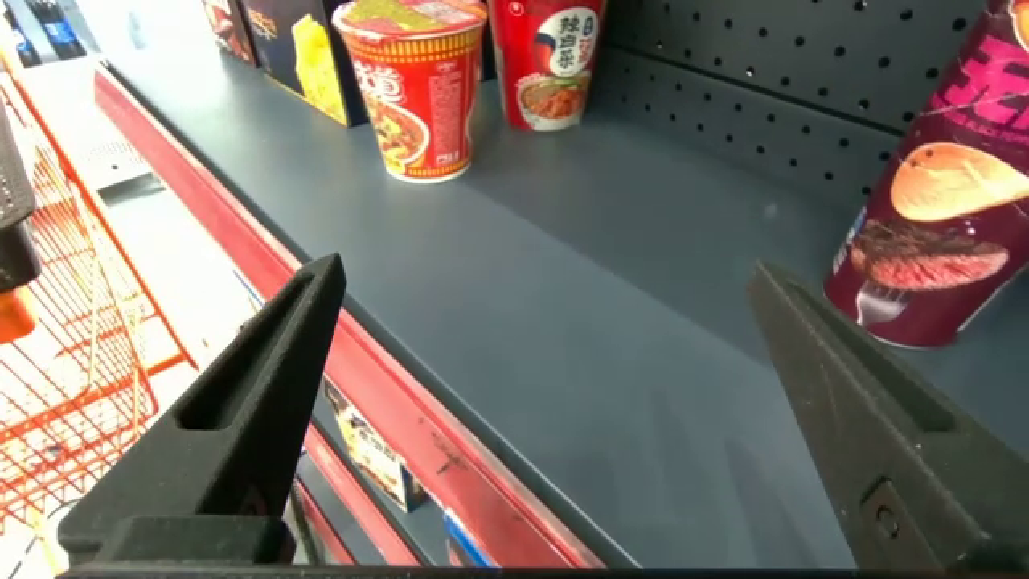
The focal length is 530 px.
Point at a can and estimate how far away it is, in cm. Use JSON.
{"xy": [544, 29], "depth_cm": 40.6}
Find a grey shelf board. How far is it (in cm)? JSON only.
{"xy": [549, 274], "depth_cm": 32.8}
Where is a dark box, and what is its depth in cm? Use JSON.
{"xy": [298, 42], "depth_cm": 44.6}
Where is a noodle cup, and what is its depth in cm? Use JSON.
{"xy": [412, 39], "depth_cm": 32.5}
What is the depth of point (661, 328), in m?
0.296
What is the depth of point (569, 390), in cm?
27.3
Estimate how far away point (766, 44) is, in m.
0.373
